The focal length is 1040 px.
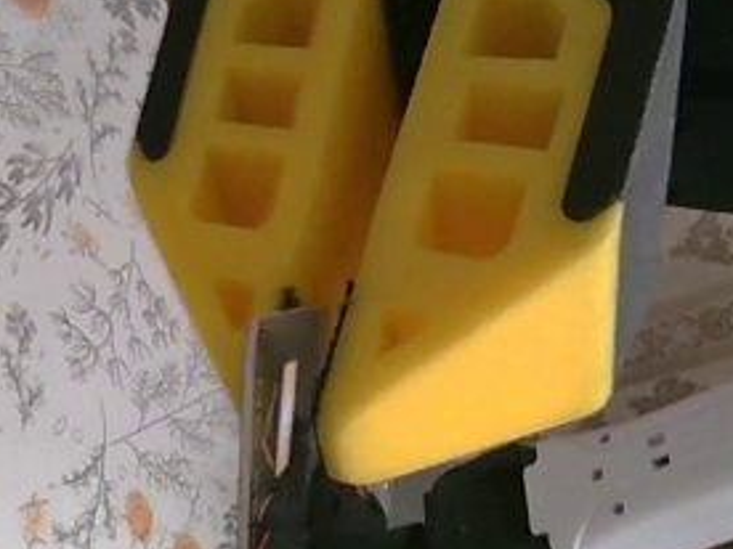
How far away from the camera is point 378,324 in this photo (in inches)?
4.41

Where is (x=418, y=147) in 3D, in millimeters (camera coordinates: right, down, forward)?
(5, -14, 118)

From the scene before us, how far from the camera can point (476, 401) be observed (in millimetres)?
117

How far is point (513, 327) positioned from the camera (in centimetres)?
11.1

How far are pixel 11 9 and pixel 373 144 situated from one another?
41.3 centimetres

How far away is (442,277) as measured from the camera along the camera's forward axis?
0.368 ft

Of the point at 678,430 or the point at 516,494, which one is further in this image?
the point at 516,494

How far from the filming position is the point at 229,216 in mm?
130

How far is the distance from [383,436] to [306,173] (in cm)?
3.1

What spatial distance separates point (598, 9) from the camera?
0.12 m

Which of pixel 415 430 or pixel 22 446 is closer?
pixel 415 430

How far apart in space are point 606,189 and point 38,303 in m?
0.36

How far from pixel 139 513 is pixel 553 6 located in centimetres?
37.7

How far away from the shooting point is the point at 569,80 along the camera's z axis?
0.12 metres

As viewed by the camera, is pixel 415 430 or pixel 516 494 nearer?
pixel 415 430

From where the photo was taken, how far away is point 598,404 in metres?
0.13

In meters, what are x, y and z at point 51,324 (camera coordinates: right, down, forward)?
(-0.138, 0.022, 0.439)
